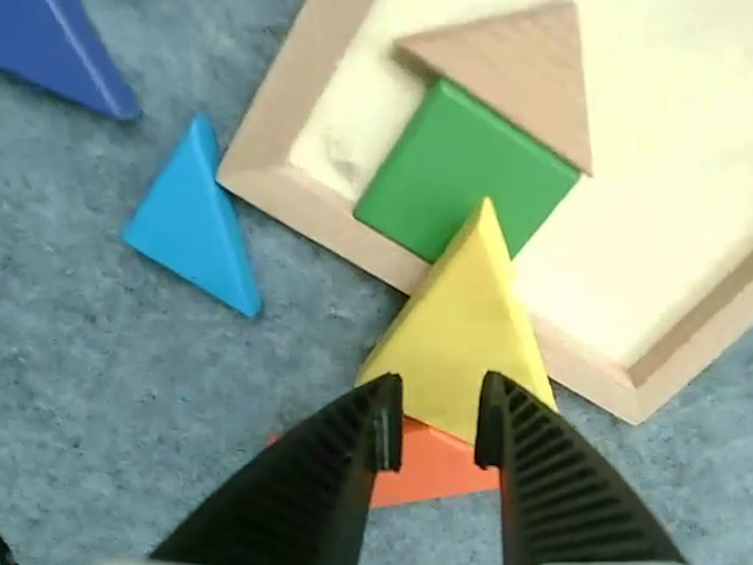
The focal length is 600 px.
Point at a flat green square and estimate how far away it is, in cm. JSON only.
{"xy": [465, 173], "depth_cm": 12.6}
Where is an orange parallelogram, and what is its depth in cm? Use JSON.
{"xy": [412, 477], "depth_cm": 16.6}
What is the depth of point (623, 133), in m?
0.13
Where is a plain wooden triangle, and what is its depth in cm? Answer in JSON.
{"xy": [510, 75], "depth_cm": 11.7}
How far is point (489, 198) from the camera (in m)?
0.13
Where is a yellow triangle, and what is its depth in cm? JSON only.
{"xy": [460, 326], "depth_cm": 13.1}
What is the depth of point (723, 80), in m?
0.12
